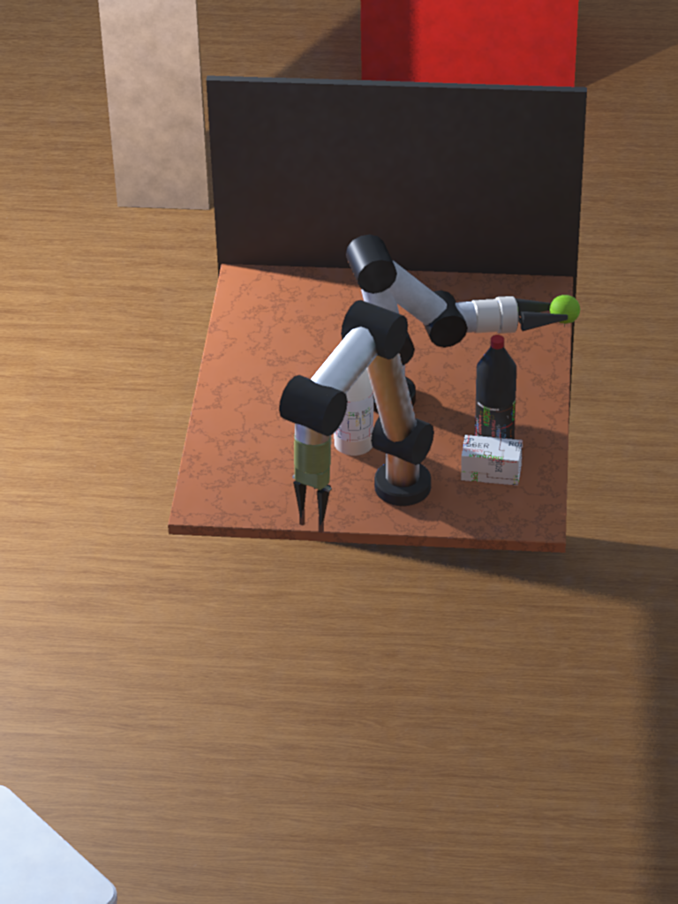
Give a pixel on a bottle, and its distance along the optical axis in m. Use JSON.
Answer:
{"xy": [495, 392], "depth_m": 5.388}

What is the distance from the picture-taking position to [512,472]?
17.830ft

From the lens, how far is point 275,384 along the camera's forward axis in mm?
5738

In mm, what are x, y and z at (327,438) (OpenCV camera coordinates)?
(-24, -27, 4971)

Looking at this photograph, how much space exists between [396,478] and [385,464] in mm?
80

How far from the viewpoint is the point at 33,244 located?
7649mm

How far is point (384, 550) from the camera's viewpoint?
21.574 feet

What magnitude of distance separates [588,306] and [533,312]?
1712 mm

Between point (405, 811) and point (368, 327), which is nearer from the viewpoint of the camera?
point (368, 327)

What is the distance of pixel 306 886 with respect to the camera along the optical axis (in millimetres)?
5723

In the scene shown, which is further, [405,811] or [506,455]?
[405,811]

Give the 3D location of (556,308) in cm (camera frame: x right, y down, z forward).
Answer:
(49.1, -32.3, 562.4)

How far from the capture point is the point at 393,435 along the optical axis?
17.380 ft

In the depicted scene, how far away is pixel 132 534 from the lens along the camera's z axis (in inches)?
261.46

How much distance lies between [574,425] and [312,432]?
2123 mm

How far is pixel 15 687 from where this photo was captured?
244.95 inches

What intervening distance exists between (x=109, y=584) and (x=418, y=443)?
1.46 metres

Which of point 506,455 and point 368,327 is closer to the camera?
point 368,327
